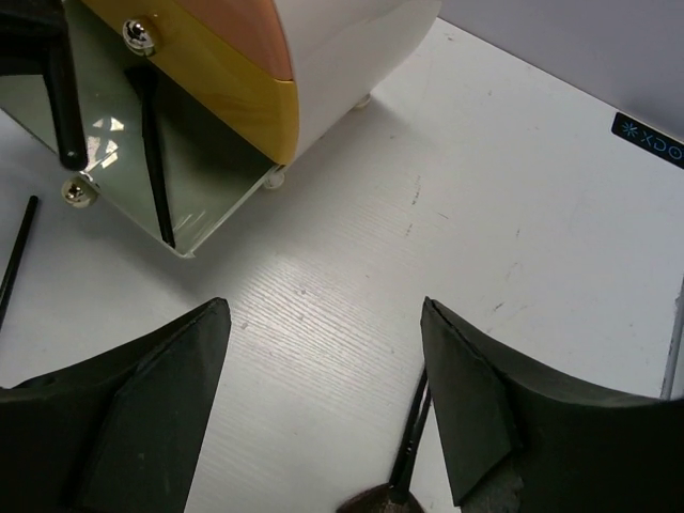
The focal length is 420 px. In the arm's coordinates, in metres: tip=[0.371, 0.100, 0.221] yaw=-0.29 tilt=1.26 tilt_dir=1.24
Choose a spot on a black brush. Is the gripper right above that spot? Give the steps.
Black brush: at (392, 497)
Spot straight below the gripper: (300, 374)
Offset right in the image ~ 0.072 m
Offset up in the image ~ -0.088 m
Image right, in the arm's axes = (cos(yaw), sin(yaw)) = (cos(-0.29), sin(-0.29)) = (0.958, -0.286)
Image up, in the arm's axes = (-sin(yaw), cos(yaw)) = (0.286, 0.958)
Move = offset right * image right + offset up * image up = 0.072 * (0.958, -0.286) + (-0.088) * (0.286, 0.958) = (0.044, -0.105) m
Target = tip + move = (0.371, 0.100) + (0.044, -0.105) = (0.415, -0.005) m
Distance to move = sqrt(0.044**2 + (-0.105)**2) = 0.114 m
Lined up (within 0.02 m)? 0.114 >= 0.02, so no
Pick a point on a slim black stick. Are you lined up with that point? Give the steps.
Slim black stick: at (15, 259)
Spot straight below the gripper: (300, 374)
Offset right in the image ~ -0.235 m
Offset up in the image ~ 0.083 m
Image right, in the arm's axes = (cos(yaw), sin(yaw)) = (cos(-0.29), sin(-0.29)) = (0.958, -0.286)
Image up, in the arm's axes = (-sin(yaw), cos(yaw)) = (0.286, 0.958)
Move = offset right * image right + offset up * image up = -0.235 * (0.958, -0.286) + 0.083 * (0.286, 0.958) = (-0.201, 0.147) m
Target = tip + move = (0.371, 0.100) + (-0.201, 0.147) = (0.170, 0.247) m
Distance to move = sqrt((-0.201)**2 + 0.147**2) = 0.249 m
Lined up (within 0.02 m)? 0.249 >= 0.02, so no
